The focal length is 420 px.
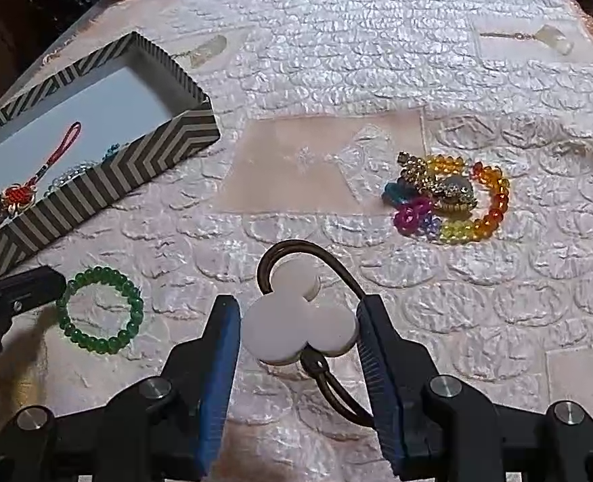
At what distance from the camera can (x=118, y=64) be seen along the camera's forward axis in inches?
16.83

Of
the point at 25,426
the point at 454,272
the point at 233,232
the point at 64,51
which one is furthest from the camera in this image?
the point at 64,51

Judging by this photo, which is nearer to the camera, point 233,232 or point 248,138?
point 233,232

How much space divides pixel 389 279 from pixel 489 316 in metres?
0.057

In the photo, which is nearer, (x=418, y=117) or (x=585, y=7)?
(x=418, y=117)

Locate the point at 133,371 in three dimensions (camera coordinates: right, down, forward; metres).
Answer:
(-0.088, 0.073, 0.209)

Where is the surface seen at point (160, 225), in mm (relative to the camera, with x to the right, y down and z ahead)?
(-91, -10, 272)

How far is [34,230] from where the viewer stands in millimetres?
263

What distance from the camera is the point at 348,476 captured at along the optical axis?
0.531 feet

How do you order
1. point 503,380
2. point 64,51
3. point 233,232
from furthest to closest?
point 64,51 > point 233,232 > point 503,380

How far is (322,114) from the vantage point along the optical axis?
0.311 m

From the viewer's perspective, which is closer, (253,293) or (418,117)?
(253,293)

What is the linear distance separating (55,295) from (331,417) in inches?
6.80

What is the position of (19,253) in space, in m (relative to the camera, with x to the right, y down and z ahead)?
(-0.209, 0.014, 0.267)

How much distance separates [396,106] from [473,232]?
12.6 centimetres

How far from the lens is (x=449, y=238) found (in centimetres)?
22.6

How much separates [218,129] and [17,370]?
0.238m

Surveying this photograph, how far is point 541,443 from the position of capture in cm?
6.7

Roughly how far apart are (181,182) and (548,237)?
9.85 inches

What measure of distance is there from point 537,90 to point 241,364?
0.309 metres

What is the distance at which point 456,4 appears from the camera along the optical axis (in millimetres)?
406

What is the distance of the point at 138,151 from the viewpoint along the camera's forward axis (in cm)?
27.8

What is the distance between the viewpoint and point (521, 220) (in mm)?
223
